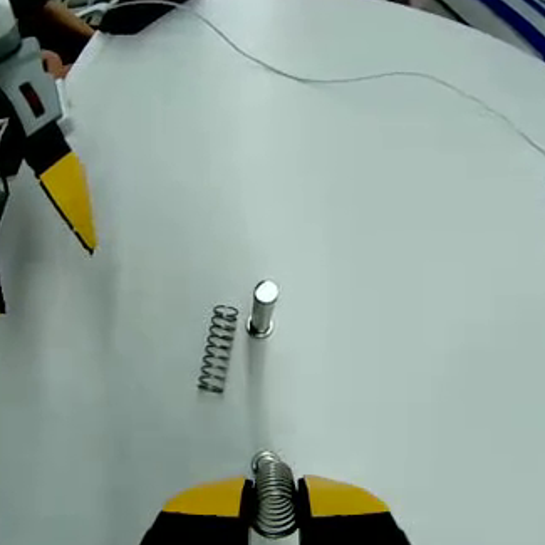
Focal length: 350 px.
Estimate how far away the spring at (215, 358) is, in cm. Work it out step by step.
Actual size: about 5.5 cm
Endpoints: (208, 391), (227, 306)
Size in pixels = sqrt((227 - 208)^2 + (391 - 306)^2) = 87 px
Distance = focal length * actual size / size in pixels = 350 * 5.5 / 87 = 22.1 cm
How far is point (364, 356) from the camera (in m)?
0.224
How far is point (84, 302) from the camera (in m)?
0.217
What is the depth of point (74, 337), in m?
0.208
